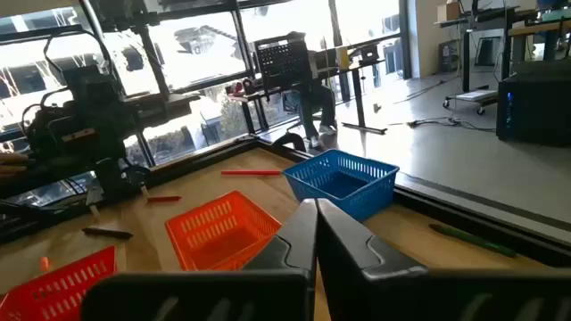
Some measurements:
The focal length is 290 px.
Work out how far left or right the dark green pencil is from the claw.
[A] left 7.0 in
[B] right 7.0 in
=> [B] right 7.0 in
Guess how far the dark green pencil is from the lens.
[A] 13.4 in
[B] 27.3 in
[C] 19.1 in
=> [A] 13.4 in
